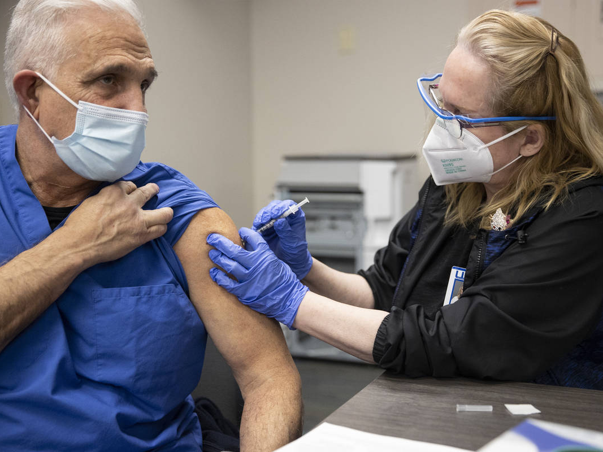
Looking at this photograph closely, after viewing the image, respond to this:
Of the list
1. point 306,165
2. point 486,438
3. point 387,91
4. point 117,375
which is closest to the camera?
point 486,438

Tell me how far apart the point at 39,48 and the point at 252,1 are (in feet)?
11.8

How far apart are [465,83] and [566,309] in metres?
0.54

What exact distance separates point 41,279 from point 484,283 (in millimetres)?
820

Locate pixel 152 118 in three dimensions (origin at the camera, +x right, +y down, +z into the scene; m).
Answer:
(-0.84, -0.61, 3.35)

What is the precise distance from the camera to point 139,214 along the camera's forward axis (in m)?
1.12

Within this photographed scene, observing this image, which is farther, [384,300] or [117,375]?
[384,300]

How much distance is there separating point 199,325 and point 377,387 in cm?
37

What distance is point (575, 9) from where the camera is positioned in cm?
361

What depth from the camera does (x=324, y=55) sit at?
4.29 m

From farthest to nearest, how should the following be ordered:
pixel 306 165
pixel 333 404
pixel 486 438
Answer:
pixel 306 165
pixel 333 404
pixel 486 438

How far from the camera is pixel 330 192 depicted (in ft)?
11.4

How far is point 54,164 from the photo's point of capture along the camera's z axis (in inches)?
45.3

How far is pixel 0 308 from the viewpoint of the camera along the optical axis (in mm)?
957

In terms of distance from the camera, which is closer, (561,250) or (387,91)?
(561,250)

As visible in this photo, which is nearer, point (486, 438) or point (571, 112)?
point (486, 438)

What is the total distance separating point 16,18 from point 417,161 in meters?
3.05

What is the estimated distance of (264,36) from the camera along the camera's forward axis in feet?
14.6

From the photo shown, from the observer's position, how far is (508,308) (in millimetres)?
1110

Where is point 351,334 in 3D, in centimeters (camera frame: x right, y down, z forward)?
(10, 22, 120)

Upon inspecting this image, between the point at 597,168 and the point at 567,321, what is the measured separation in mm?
376

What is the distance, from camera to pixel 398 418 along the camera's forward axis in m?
0.89

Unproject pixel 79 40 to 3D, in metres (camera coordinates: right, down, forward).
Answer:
(-0.41, -0.34, 1.08)
